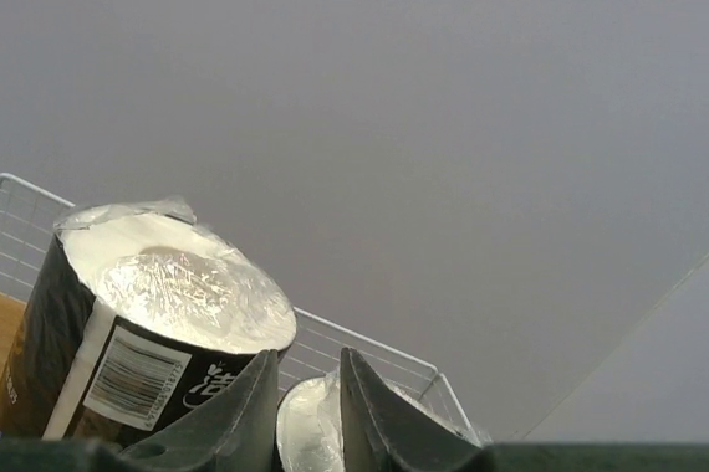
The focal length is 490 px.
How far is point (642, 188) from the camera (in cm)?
34.3
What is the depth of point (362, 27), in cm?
29.2
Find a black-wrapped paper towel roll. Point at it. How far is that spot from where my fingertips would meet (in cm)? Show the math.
Where the fingertips would meet: pixel (308, 360), depth ≈ 14.9 cm
Black-wrapped paper towel roll: pixel (147, 313), depth ≈ 15.5 cm
Forward = object depth - fingertip depth = 15.5 - 14.9 = 0.6 cm
Right of the fingertips ≈ -5.1 cm
Down from the fingertips ≈ -1.4 cm
Total distance = √(forward² + right² + down²) = √(0.6² + (-5.1)² + (-1.4)²) = 5.3 cm
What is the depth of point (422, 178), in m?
0.334
